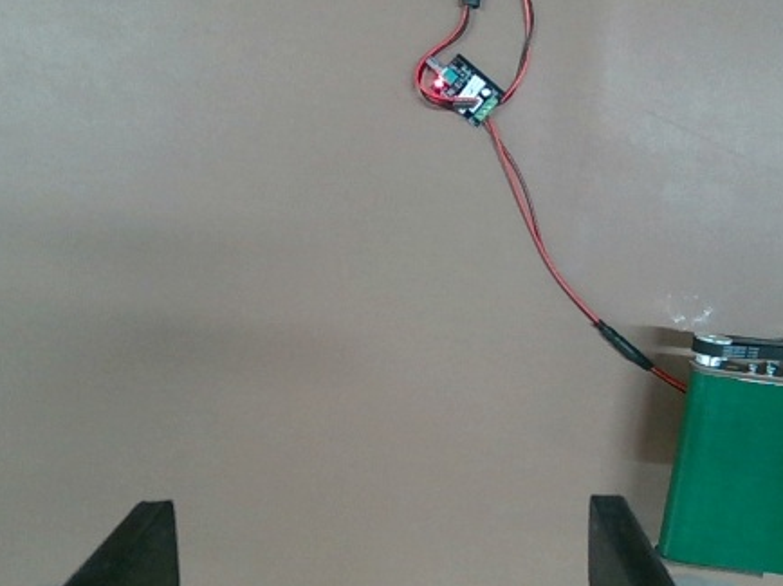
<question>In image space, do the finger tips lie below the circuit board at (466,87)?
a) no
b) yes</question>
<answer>b</answer>
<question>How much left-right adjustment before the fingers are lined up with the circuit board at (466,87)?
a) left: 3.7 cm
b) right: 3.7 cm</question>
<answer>b</answer>
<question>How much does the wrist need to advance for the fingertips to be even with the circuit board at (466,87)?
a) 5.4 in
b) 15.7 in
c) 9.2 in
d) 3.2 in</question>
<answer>b</answer>
